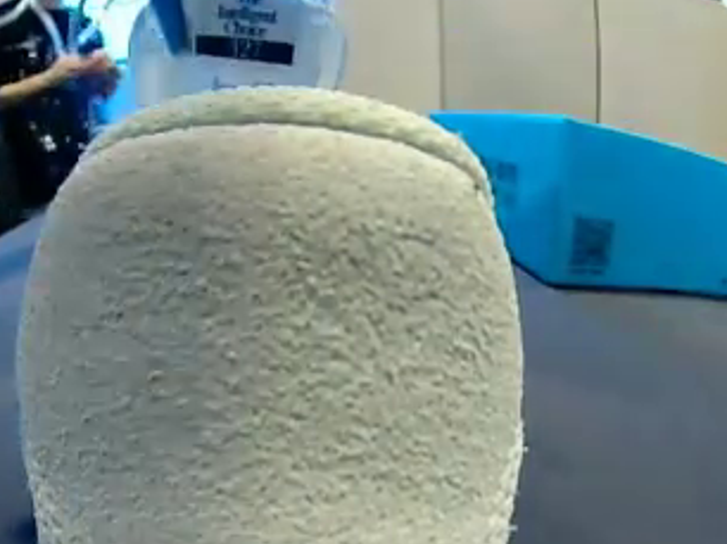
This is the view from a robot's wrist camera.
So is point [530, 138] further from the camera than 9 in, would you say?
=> Yes
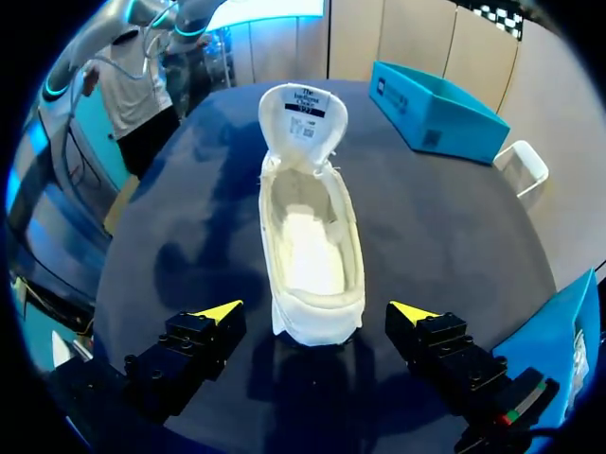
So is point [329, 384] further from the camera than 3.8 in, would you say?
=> Yes
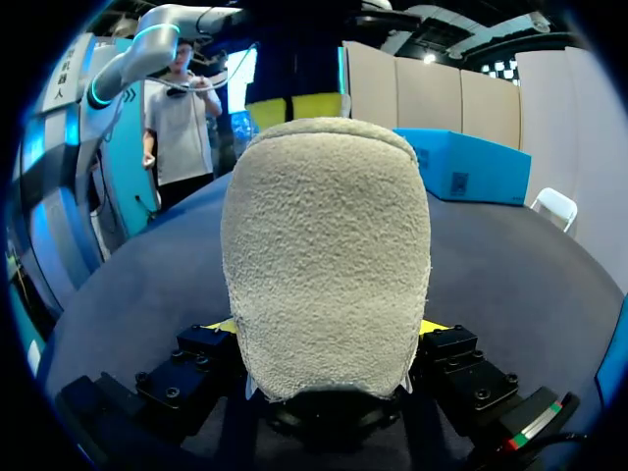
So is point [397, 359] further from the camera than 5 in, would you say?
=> No
